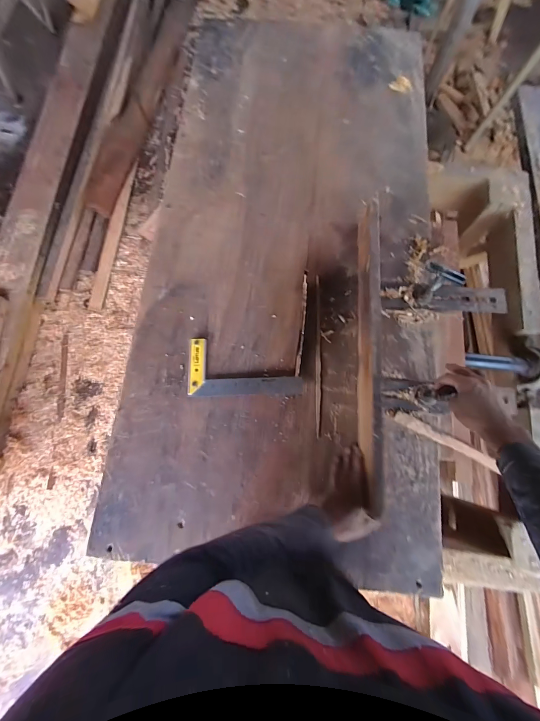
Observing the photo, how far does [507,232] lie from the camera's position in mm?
876

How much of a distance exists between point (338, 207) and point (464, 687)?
0.871 meters

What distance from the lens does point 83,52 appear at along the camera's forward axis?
1704mm

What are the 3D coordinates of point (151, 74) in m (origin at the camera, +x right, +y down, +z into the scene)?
(-0.744, -1.800, 1.881)

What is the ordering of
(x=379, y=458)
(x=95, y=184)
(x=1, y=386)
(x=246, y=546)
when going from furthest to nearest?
(x=95, y=184) → (x=1, y=386) → (x=379, y=458) → (x=246, y=546)

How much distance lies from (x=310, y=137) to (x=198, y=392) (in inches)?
30.17

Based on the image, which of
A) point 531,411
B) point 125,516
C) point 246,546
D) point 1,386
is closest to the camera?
point 246,546

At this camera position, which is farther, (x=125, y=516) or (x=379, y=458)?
(x=125, y=516)

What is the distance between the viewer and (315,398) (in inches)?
26.30

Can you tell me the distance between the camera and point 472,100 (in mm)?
1899

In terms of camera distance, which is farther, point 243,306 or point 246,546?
point 243,306

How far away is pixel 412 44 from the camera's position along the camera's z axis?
96.8 centimetres

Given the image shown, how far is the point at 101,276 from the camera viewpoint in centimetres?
160.7

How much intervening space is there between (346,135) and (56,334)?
1577 mm

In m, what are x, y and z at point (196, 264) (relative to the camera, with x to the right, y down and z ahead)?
(-0.184, -0.240, 0.750)

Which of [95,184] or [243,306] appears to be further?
[95,184]

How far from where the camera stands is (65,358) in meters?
1.544

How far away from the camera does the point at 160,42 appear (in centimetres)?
196.2

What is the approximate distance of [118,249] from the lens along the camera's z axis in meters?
1.648

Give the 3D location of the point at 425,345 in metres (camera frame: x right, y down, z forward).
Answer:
(0.366, -0.036, 0.701)

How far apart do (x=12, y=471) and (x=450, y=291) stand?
1.934 metres

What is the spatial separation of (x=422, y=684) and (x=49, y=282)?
1.921 m

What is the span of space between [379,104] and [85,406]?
5.621ft
